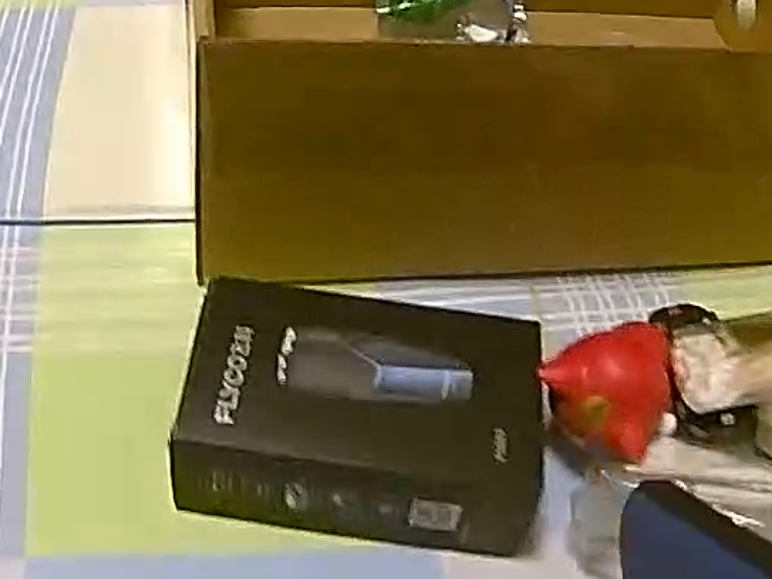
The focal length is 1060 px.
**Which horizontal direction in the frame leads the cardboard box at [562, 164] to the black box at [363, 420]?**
left

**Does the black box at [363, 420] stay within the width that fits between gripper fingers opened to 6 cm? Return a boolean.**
false

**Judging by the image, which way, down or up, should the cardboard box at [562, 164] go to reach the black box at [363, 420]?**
down

